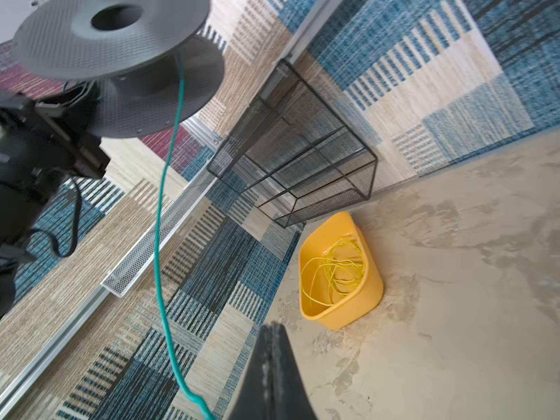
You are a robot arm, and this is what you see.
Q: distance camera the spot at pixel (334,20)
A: 43.1 centimeters.
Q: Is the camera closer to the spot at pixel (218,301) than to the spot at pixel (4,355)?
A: No.
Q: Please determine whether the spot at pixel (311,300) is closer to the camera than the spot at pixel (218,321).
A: Yes.
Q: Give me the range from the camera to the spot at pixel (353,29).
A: 43.0 centimeters.
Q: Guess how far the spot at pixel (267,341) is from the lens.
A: 8.3 centimeters.
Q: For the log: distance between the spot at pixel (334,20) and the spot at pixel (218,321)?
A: 73.2 centimeters.
